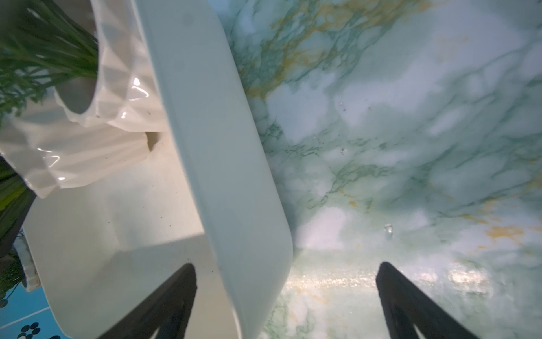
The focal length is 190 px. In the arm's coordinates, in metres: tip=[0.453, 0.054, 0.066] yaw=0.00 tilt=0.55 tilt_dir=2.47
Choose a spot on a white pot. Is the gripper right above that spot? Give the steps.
White pot: at (125, 104)
Where the gripper would land: (313, 229)
Error right in the image ~ -0.092 m
Error up in the image ~ 0.081 m
Image right, in the arm's axes = (cos(yaw), sin(yaw)) = (cos(0.00), sin(0.00)) = (1.000, 0.000)
Image up, in the arm's axes = (-sin(yaw), cos(yaw)) = (0.000, 1.000)
Move = error right * image right + error up * image up = -0.092 * (1.000, 0.000) + 0.081 * (0.000, 1.000) = (-0.092, 0.081) m
Goal = tip + move = (0.453, 0.054) + (-0.092, 0.081) = (0.361, 0.135) m
Length of the move = sqrt((-0.092)**2 + 0.081**2) = 0.123 m
Lined up (within 0.02 m)? 0.123 >= 0.02, so no
